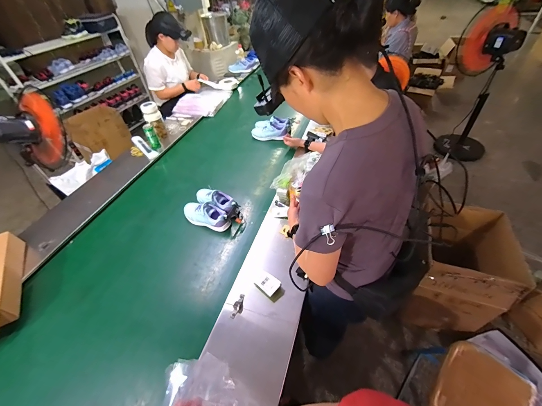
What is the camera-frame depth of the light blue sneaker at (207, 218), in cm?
105.7
